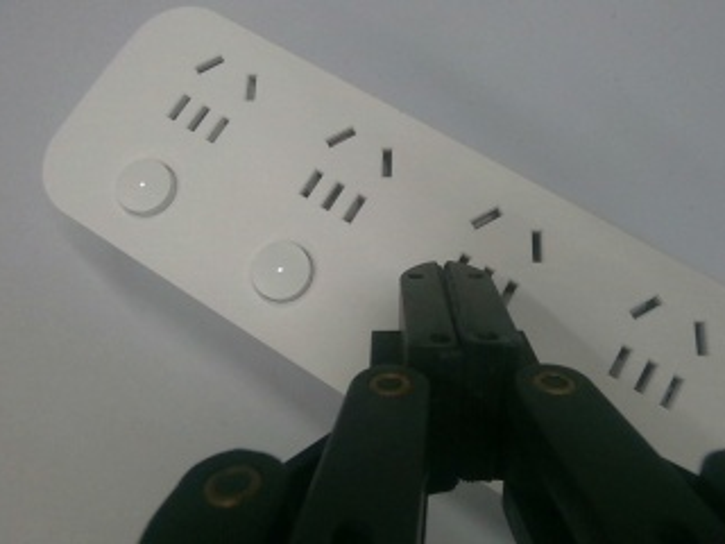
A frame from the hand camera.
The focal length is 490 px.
Input: Which way does the round white button at (146, 180) travel if it's shoved inward, toward the photo's middle, right or left?
Output: right
Input: Does nudging the white power strip at (261, 182) on its right side, as the camera sees it, move it farther or closer, relative to the round white button at (146, 180)?
Output: closer
